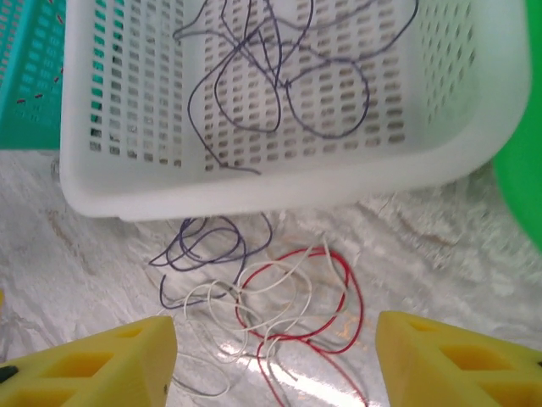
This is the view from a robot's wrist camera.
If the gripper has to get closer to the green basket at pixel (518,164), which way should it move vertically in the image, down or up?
up
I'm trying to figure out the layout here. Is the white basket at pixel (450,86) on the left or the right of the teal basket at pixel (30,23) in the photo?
right
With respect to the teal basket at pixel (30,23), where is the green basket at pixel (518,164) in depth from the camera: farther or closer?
closer
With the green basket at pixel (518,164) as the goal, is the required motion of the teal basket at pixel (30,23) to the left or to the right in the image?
right
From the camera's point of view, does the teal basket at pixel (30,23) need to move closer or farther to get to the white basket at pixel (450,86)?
closer
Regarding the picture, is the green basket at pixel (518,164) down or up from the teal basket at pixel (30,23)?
down
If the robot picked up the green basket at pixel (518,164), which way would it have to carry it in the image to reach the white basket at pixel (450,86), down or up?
up
